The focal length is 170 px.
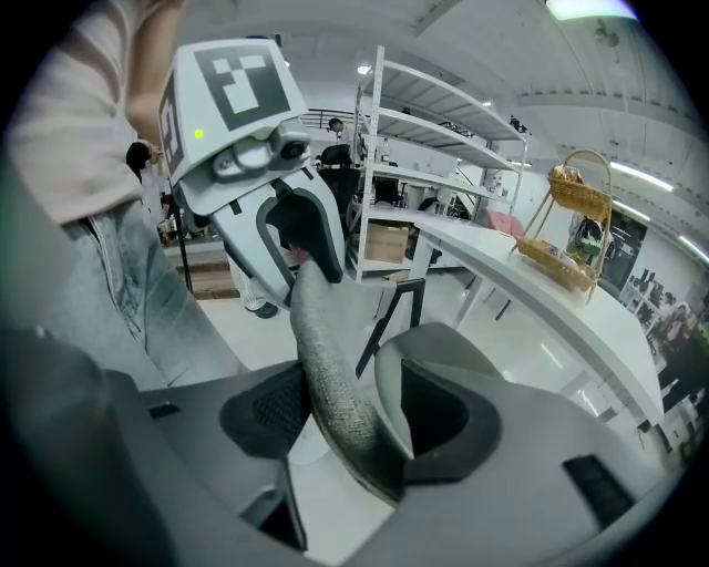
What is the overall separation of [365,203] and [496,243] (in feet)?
3.231

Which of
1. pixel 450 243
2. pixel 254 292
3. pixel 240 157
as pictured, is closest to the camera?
pixel 240 157

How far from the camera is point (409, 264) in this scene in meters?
1.634

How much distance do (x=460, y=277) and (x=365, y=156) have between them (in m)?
1.732

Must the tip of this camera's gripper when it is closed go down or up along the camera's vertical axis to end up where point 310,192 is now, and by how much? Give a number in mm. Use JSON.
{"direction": "up", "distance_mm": 129}

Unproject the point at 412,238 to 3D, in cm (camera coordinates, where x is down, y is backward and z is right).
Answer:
(-40.3, -162.8, 56.8)

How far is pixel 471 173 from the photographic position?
446.2 centimetres

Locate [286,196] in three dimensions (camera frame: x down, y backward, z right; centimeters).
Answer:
(-7.1, -13.1, -6.2)

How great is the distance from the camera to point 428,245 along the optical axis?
600mm

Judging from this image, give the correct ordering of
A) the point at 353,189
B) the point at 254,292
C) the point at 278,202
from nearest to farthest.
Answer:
1. the point at 278,202
2. the point at 254,292
3. the point at 353,189

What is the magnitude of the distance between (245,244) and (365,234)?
4.302ft

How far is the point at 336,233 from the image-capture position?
15.4cm

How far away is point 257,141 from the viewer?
0.085 metres

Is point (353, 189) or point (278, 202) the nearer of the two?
point (278, 202)

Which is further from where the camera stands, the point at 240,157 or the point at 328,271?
the point at 328,271

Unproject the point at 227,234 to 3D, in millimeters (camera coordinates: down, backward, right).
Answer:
(-29, -93, -87)

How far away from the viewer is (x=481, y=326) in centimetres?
118.4

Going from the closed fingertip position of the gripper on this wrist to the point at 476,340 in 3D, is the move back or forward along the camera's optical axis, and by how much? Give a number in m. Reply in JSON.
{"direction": "forward", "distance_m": 0.947}

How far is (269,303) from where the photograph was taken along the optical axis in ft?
3.730

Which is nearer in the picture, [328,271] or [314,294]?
[314,294]

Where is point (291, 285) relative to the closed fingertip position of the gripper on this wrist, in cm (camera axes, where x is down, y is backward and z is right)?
(-4.7, -2.2, -4.5)

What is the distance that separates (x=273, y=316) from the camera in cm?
113.6

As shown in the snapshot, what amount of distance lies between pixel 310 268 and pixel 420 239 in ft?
1.888

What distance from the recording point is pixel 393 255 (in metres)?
1.569

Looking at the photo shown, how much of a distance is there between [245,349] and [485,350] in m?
1.634

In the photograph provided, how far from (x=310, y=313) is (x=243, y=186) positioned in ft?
0.331

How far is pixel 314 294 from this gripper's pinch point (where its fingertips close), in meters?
0.051
